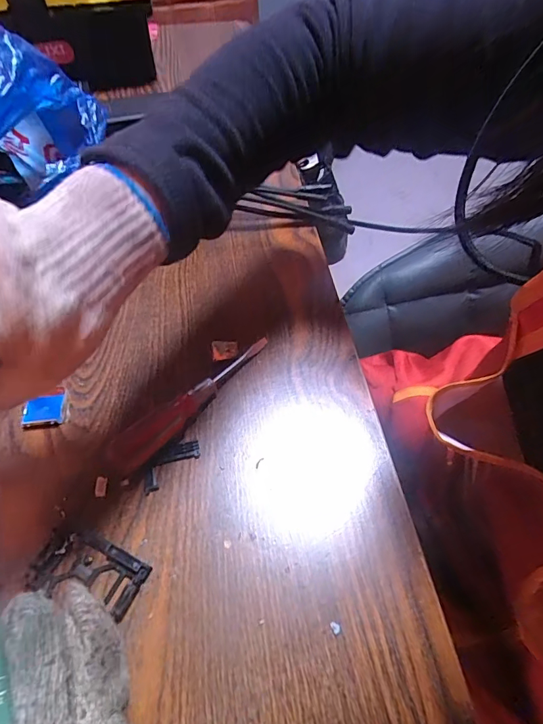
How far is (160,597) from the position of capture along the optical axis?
24.1 cm

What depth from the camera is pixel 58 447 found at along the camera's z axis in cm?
29.4

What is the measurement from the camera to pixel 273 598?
0.241 metres

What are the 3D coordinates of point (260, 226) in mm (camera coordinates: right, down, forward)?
(-11, -134, 427)

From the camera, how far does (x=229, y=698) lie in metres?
0.215

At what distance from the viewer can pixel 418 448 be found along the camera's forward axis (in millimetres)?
433

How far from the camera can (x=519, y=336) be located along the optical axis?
9.64 inches

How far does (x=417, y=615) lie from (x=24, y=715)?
7.35 inches

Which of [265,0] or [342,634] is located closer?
[342,634]

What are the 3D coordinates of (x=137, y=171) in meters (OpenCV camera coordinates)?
(-0.059, -0.084, 0.190)

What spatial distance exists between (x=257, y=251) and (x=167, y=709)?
33.9 cm

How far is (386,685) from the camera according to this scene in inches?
8.57

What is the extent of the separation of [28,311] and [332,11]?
0.233 metres

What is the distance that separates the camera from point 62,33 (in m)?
0.543

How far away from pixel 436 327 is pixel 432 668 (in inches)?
19.58

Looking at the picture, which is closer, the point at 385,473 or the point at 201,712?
the point at 201,712

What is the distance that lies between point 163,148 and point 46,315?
0.091m

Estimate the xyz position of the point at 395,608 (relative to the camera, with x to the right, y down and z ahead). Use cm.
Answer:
(6.8, 13.5, 23.7)

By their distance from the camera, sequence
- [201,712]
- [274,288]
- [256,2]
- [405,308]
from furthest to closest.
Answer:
[256,2], [405,308], [274,288], [201,712]

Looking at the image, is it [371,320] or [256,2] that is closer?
[371,320]

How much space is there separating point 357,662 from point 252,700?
56 mm

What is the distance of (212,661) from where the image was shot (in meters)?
0.224

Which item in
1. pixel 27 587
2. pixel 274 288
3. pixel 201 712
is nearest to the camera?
pixel 201 712
